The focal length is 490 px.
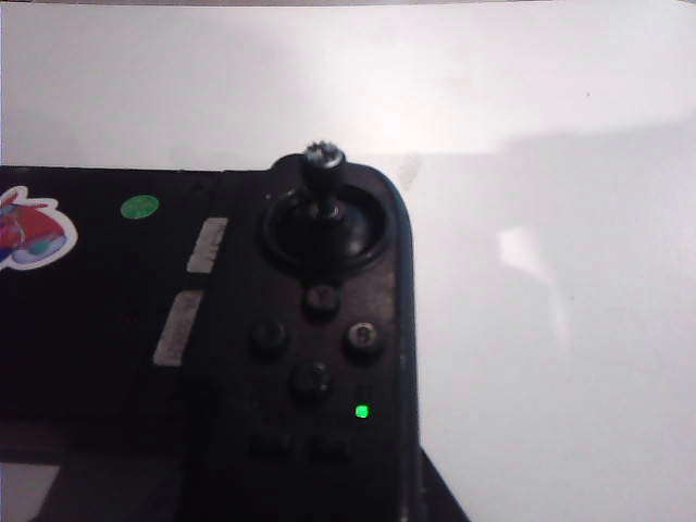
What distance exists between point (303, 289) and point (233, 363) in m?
0.02

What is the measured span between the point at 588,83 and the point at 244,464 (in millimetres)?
213

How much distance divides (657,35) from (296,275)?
0.769ft

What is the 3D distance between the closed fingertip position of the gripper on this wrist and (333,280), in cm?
3.4

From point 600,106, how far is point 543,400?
0.14 meters

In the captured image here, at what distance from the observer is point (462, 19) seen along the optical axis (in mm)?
247

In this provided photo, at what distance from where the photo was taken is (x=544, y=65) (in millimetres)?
224

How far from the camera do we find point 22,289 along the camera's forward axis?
121 mm

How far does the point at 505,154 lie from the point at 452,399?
102 mm

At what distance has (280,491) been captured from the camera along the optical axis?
0.259 feet

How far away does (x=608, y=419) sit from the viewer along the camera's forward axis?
0.434 feet

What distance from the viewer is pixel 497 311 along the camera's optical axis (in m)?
0.15

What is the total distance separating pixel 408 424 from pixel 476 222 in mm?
102

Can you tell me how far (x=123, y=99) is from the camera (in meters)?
0.21

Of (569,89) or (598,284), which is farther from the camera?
(569,89)

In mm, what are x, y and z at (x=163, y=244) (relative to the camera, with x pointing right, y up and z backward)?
(-50, 4, -130)

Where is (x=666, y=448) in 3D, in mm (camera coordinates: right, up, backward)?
(80, -49, -128)

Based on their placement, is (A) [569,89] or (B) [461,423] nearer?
(B) [461,423]

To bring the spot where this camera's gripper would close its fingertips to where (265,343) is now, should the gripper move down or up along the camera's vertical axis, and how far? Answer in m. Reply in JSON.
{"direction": "up", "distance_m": 0.021}

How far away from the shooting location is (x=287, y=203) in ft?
0.39

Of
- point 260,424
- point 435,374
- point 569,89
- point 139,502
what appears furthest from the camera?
point 569,89

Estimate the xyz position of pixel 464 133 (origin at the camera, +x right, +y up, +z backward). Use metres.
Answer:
(0.044, 0.051, -0.199)

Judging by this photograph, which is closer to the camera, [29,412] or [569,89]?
[29,412]

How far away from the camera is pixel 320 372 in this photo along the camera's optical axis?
0.292 ft

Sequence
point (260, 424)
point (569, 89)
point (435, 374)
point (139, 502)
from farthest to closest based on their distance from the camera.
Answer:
1. point (569, 89)
2. point (435, 374)
3. point (139, 502)
4. point (260, 424)

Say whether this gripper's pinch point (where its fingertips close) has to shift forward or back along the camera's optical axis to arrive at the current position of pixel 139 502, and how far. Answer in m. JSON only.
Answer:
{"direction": "forward", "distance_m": 0.024}

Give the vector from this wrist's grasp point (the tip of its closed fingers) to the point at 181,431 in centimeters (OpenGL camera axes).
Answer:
(-2.6, 0.3, -0.4)
